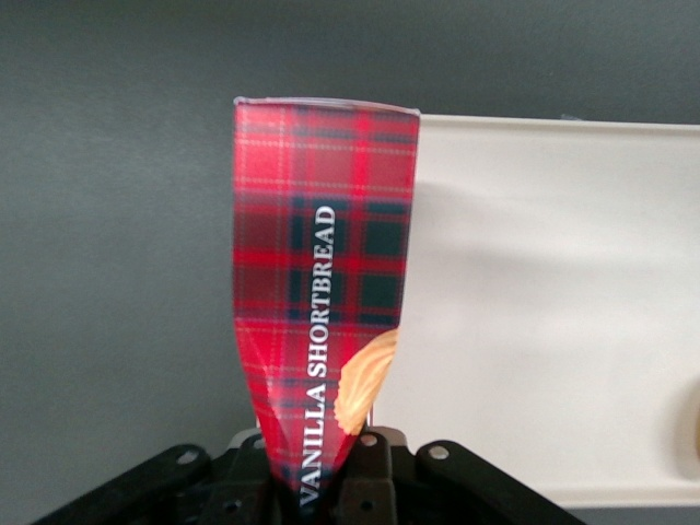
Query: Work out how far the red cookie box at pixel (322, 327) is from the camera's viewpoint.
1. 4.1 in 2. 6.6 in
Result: 1.
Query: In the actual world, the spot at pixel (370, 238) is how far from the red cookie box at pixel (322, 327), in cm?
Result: 2.4 cm
